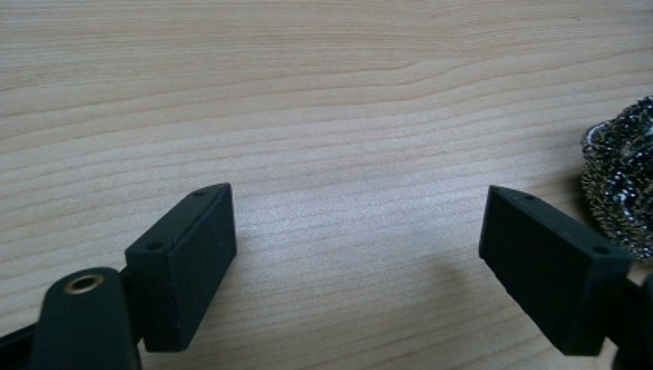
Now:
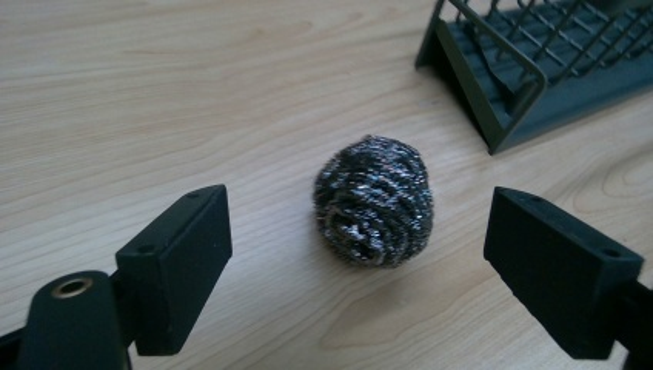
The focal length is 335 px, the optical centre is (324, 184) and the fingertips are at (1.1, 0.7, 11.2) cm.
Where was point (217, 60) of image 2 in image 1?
out of view
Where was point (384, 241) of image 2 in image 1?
out of view
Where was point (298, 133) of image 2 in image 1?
[523, 77]
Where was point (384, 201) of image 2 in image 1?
out of view
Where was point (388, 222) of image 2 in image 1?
out of view
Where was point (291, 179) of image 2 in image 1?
[522, 131]
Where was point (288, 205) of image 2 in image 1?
[523, 163]
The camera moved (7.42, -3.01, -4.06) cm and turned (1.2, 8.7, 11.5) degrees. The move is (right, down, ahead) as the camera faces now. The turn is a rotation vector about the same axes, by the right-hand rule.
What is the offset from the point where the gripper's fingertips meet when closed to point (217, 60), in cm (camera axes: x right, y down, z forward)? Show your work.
Match in image 1: out of view, so can't triangulate
Estimated depth ≈ 23.6 cm
Right of the camera = (x - centre x) · depth / focal length = (217 - 324) · 23.6 / 335 = -7.5 cm
Down from the camera = (y - centre y) · depth / focal length = (60 - 184) · 23.6 / 335 = -8.7 cm
From the fingertips = (right, down, depth) - fingertips = (-7.5, -8.7, 23.6) - (1.1, 0.7, 11.2) = (-8.6, -9.4, 12.4) cm
Between the fingers? no
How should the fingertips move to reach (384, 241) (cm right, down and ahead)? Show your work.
Match in image 1: out of view, so can't triangulate
Estimated depth ≈ 13.6 cm
Right of the camera = (x - centre x) · depth / focal length = (384 - 324) · 13.6 / 335 = 2.4 cm
Down from the camera = (y - centre y) · depth / focal length = (241 - 184) · 13.6 / 335 = 2.3 cm
From the fingertips = (right, down, depth) - fingertips = (2.4, 2.3, 13.6) - (1.1, 0.7, 11.2) = (1.3, 1.6, 2.4) cm
Between the fingers? no
